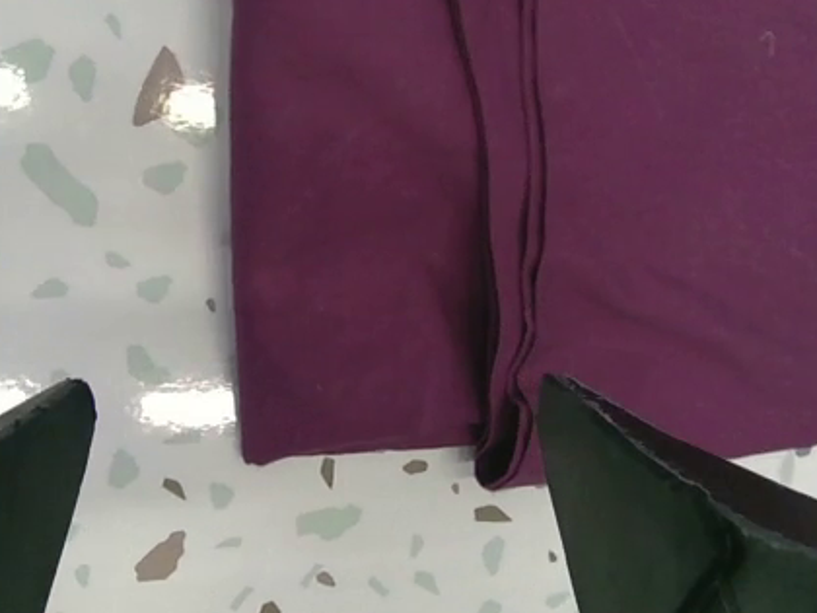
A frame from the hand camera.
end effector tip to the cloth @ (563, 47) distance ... 17 centimetres
